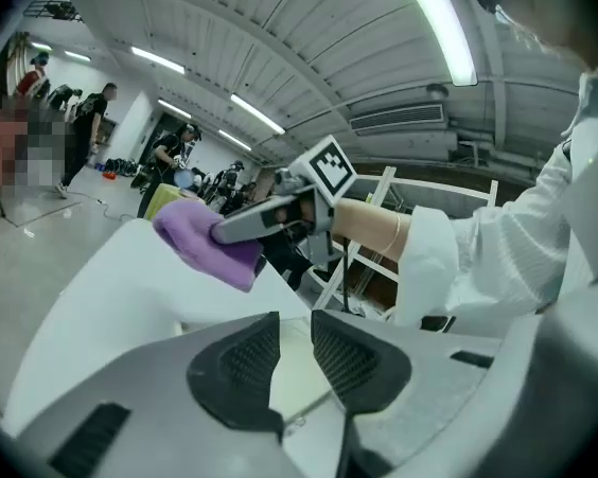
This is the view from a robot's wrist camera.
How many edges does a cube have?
Twelve edges

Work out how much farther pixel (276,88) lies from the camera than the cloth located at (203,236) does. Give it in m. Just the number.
2.01

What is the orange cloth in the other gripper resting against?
The cloth held by the other gripper is purple, not orange.

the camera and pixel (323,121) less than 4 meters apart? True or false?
true

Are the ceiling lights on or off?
On

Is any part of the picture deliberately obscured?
Yes, an area at the left edge is pixelated.

